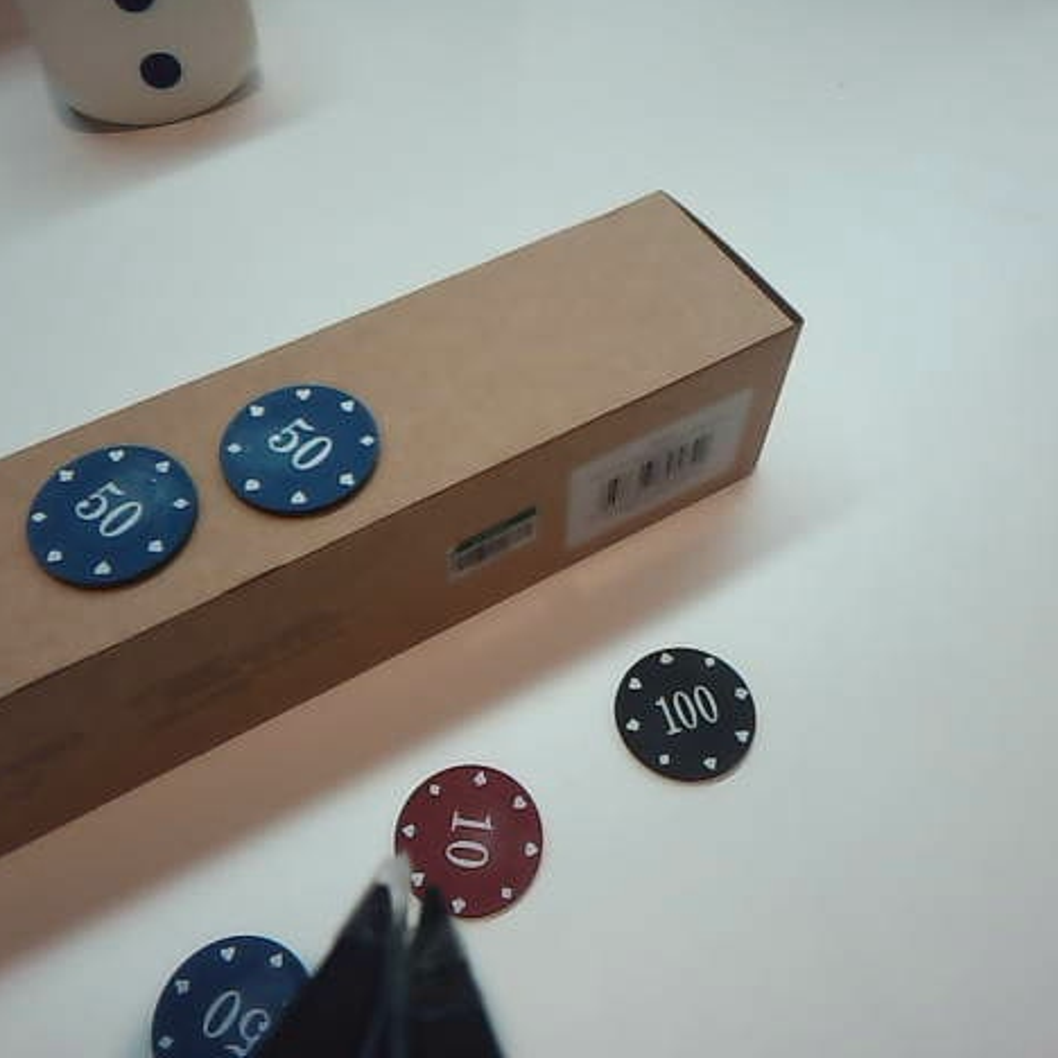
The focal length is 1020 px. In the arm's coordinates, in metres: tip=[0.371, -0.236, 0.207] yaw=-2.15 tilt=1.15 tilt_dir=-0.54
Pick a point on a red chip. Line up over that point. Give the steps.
Red chip: pixel (469, 826)
Spot straight below the gripper: below the picture
Offset right in the picture ≈ -0.009 m
Offset up in the picture ≈ 0.069 m
Picture right, in the arm's axes = (cos(yaw), sin(yaw)) = (cos(-2.15), sin(-2.15)) = (-0.547, -0.837)
Picture up, in the arm's axes = (-sin(yaw), cos(yaw)) = (0.837, -0.547)
Move = offset right * picture right + offset up * picture up = -0.009 * (-0.547, -0.837) + 0.069 * (0.837, -0.547) = (0.063, -0.030) m
New position = tip + move = (0.371, -0.236) + (0.063, -0.030) = (0.434, -0.266) m
Distance to move = sqrt(0.063^2 + (-0.030)^2) = 0.070 m
Already lined up (within 0.02 m)? 0.070 >= 0.02, so no
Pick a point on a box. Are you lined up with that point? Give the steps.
Box: pixel (579, 385)
Spot straight below the gripper: below the picture
Offset right in the picture ≈ 0.022 m
Offset up in the picture ≈ 0.159 m
Picture right, in the arm's axes = (cos(yaw), sin(yaw)) = (cos(-2.15), sin(-2.15)) = (-0.547, -0.837)
Picture up, in the arm's axes = (-sin(yaw), cos(yaw)) = (0.837, -0.547)
Move = offset right * picture right + offset up * picture up = 0.022 * (-0.547, -0.837) + 0.159 * (0.837, -0.547) = (0.121, -0.105) m
New position = tip + move = (0.371, -0.236) + (0.121, -0.105) = (0.492, -0.341) m
Distance to move = sqrt(0.121^2 + (-0.105)^2) = 0.160 m
Lined up (within 0.02 m)? 0.160 >= 0.02, so no
